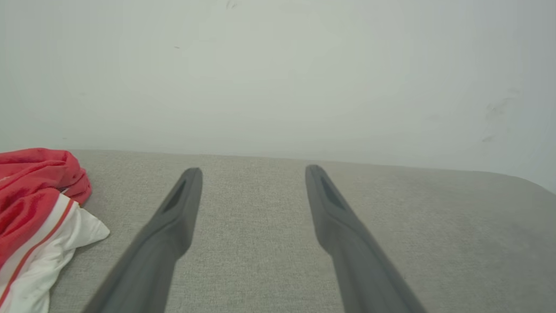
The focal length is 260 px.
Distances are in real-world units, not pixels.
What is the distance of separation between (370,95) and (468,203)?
32.2cm

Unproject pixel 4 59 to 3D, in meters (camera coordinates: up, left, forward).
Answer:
(0.204, 0.569, 0.490)

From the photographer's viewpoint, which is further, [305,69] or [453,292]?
[305,69]

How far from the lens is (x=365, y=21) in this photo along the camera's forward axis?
567 millimetres

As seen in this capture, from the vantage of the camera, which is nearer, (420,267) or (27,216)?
(27,216)

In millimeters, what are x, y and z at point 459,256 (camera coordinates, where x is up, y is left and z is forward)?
(-119, -216, 314)

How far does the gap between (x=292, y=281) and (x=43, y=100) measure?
25.73 inches

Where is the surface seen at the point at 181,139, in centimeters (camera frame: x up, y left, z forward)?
(4.1, 23.4, 62.4)

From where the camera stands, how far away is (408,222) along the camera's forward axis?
0.359 metres

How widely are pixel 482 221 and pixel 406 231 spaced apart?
0.467 ft

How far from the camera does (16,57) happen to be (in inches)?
19.42

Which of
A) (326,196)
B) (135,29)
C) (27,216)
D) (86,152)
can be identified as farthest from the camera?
(135,29)

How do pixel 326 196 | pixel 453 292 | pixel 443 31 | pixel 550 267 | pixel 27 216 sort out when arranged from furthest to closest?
pixel 443 31 > pixel 550 267 > pixel 453 292 > pixel 27 216 > pixel 326 196

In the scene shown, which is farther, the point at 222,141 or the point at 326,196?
the point at 222,141

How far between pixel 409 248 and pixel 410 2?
52.2 centimetres

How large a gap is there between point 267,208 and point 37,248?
0.770 ft

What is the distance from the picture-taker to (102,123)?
58.0cm

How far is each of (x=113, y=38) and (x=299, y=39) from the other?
384mm

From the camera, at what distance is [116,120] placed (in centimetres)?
58.2

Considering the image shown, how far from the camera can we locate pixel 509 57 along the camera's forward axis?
65.3 centimetres

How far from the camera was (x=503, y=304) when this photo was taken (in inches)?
10.36

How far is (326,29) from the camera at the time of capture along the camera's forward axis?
1.840 feet

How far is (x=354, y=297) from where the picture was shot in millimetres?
63
